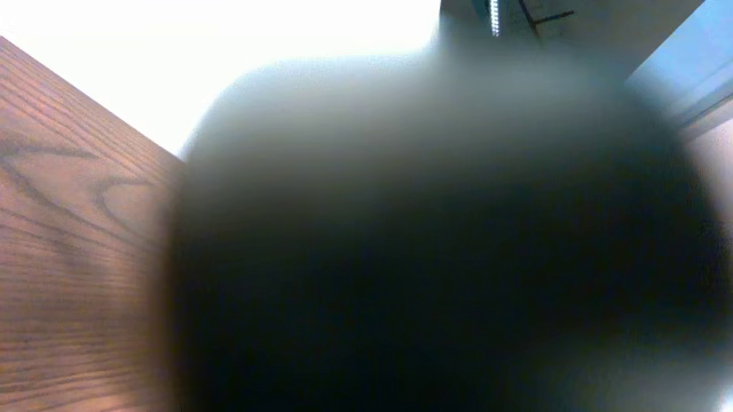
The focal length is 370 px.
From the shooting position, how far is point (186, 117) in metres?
0.45

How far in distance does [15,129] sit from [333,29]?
0.28 m

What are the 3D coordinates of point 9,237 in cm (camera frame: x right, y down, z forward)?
(-24.8, 2.1, 25.3)

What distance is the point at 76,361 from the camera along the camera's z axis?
0.915 feet

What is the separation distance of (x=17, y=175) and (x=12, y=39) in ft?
0.38

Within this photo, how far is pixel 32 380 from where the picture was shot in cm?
24.4

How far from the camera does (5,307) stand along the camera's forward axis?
238 millimetres

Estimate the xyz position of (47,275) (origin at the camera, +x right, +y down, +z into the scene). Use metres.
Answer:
(-0.240, 0.051, 0.273)

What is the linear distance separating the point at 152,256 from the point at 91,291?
0.332 feet

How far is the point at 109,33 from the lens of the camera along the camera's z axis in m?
0.31

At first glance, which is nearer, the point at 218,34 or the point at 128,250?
the point at 218,34

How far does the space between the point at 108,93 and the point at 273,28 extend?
0.19 meters

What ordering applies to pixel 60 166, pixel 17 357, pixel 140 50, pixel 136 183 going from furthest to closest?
pixel 136 183
pixel 140 50
pixel 60 166
pixel 17 357

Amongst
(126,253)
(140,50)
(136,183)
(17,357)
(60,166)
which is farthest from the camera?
(136,183)

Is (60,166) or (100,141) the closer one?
(60,166)

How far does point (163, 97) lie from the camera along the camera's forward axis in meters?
0.41

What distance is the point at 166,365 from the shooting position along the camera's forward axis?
384 mm

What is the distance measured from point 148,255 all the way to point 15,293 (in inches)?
6.18

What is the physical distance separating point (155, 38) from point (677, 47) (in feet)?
9.68

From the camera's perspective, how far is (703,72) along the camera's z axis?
2.07 m

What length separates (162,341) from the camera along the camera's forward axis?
388mm

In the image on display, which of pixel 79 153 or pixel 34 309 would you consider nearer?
pixel 34 309

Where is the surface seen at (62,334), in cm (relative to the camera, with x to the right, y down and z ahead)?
(-22.9, 9.5, 27.4)
